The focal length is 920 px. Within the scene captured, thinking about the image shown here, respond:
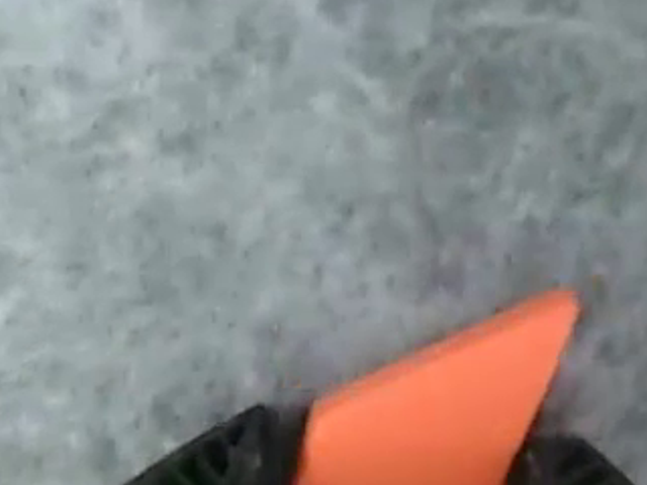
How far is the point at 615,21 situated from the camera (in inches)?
4.53

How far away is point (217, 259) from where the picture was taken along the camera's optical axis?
118 millimetres

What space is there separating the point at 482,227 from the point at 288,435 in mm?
38

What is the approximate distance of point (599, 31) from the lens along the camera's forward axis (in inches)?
4.53

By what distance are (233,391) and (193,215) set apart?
0.078 feet

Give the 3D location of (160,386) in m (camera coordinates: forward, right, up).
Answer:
(0.119, -0.021, -0.019)

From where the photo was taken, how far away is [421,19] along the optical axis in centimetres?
11.4

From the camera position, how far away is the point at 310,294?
4.68 inches

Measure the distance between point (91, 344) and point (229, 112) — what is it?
0.114 ft

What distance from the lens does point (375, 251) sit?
119mm

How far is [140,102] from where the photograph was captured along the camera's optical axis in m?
0.115

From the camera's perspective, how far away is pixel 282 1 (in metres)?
0.114

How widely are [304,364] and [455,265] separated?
2.4 centimetres

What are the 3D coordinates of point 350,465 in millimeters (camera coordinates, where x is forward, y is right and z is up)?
(118, 4, -29)

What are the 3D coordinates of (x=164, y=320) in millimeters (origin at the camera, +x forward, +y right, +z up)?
(118, -21, -10)

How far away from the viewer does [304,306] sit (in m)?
0.119
